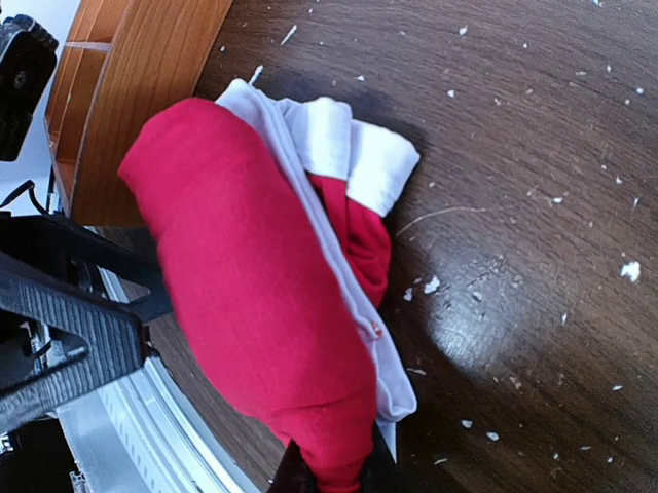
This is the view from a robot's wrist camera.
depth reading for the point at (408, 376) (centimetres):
9.1
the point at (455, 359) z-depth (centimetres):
8.3
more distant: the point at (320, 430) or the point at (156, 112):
point at (156, 112)
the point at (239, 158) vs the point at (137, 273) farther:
point at (137, 273)
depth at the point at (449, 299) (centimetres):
8.5
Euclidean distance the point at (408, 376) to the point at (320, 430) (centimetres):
3.6
